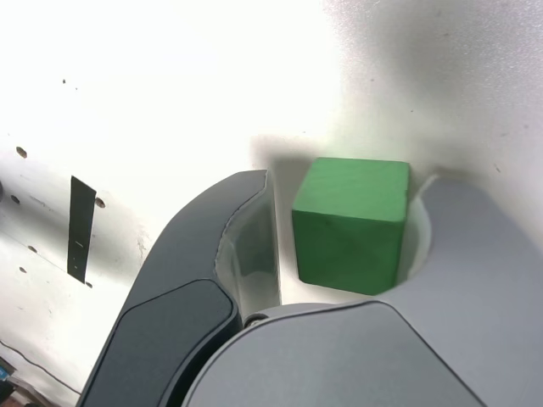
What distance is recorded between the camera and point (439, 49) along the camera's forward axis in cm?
10.9

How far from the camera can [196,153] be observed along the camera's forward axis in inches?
6.86

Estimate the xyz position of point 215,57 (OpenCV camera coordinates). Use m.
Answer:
(-0.023, -0.062, 0.139)

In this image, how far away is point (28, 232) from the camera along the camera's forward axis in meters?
0.30

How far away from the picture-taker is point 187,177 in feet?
0.61

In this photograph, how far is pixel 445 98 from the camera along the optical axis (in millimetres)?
117

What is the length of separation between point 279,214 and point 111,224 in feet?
0.45

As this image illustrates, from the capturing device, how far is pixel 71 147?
0.679 feet

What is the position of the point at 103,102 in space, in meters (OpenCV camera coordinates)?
(-0.088, -0.054, 0.176)

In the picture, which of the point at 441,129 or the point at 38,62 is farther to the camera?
the point at 38,62

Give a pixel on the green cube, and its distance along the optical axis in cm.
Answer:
(352,223), 11.1 cm

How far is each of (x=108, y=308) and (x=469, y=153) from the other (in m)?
0.35

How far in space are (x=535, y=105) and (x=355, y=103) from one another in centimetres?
5.9

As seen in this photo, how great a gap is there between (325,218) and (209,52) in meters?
0.09

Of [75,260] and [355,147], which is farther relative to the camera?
[75,260]

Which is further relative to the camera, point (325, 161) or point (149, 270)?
point (325, 161)

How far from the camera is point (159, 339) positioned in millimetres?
64

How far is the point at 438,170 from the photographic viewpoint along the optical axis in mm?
134
